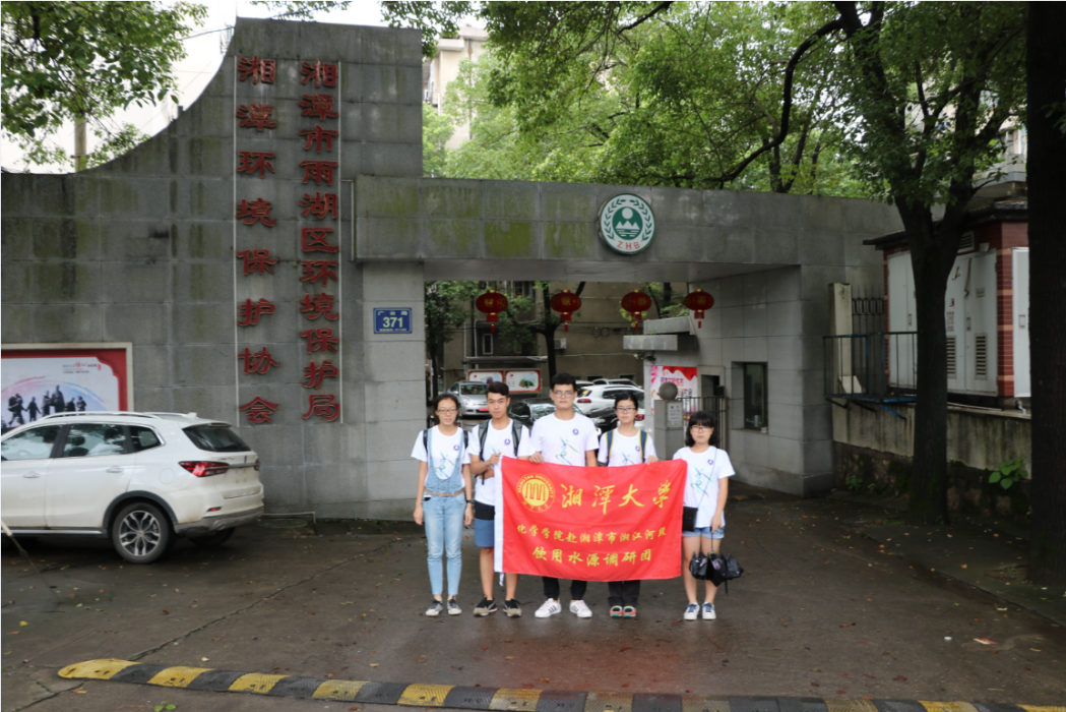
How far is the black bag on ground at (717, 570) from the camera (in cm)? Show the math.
Edge pixels: (716, 553), (716, 586)
Real size ~ 25.2 cm
Apparent size = 586 - 553 = 33 px
Focal length ~ 850 px
Distance = focal length * real size / apparent size = 850 * 25.2 / 33 = 649.1 cm
